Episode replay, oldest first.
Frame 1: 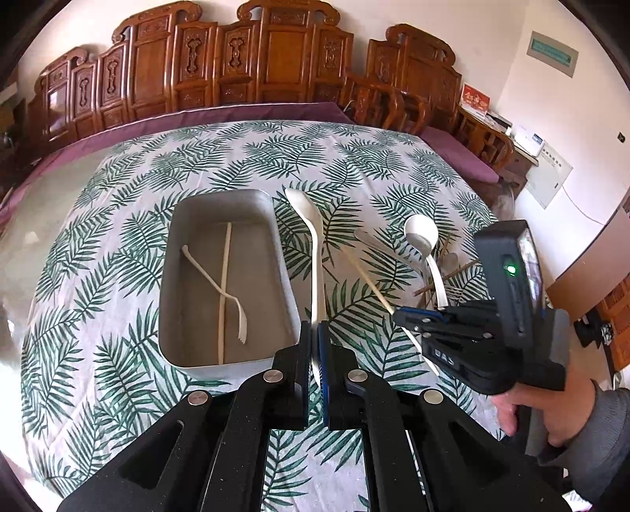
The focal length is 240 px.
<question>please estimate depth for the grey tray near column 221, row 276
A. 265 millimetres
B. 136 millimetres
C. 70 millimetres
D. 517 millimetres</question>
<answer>A. 265 millimetres</answer>
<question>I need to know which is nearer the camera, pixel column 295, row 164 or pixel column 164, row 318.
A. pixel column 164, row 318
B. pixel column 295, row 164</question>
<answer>A. pixel column 164, row 318</answer>
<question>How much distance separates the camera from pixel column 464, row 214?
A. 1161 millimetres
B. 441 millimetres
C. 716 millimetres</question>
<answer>B. 441 millimetres</answer>
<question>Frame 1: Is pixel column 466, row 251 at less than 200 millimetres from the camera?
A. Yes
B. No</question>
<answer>B. No</answer>
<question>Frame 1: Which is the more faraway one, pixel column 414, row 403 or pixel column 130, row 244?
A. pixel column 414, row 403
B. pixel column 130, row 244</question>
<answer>B. pixel column 130, row 244</answer>
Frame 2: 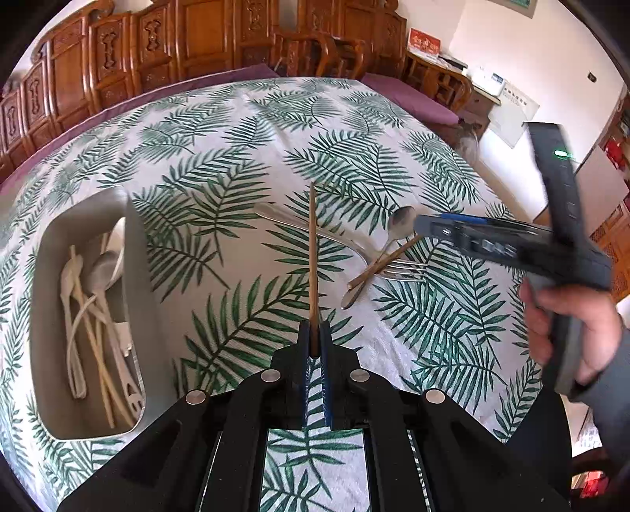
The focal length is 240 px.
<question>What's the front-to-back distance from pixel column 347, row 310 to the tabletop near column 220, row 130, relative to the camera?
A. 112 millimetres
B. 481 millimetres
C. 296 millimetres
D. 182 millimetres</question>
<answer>A. 112 millimetres</answer>
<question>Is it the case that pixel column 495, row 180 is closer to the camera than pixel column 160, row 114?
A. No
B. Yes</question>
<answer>A. No</answer>
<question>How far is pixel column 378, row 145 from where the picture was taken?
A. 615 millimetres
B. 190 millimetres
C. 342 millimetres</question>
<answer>C. 342 millimetres</answer>
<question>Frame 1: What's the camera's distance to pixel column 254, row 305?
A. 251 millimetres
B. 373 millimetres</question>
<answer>A. 251 millimetres</answer>
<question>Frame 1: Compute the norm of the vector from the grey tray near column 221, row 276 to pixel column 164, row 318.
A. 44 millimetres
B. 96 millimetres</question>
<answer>B. 96 millimetres</answer>
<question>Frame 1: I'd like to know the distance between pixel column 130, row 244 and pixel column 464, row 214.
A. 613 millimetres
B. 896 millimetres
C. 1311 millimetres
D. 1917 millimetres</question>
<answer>A. 613 millimetres</answer>
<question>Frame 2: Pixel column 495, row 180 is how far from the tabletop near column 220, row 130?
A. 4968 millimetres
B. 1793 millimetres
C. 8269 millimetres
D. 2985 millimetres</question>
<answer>B. 1793 millimetres</answer>
